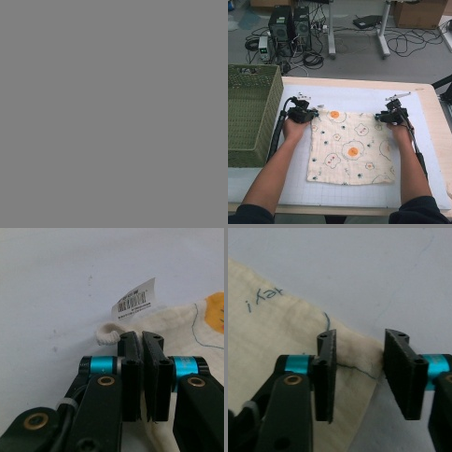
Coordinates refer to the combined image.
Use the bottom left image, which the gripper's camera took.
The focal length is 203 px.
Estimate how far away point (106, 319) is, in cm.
12.5
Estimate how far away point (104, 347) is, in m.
0.10
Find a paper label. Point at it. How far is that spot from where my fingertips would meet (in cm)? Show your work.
Where the fingertips would meet: at (135, 353), depth ≈ 11.4 cm
Paper label: at (134, 299), depth ≈ 11.5 cm
Ahead = object depth - fingertip depth = 11.5 - 11.4 = 0.1 cm
Right of the fingertips ≈ -0.1 cm
Down from the fingertips ≈ -3.0 cm
Distance = √(ahead² + right² + down²) = √(0.1² + (-0.1)² + (-3.0)²) = 3.0 cm
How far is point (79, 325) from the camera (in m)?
0.13
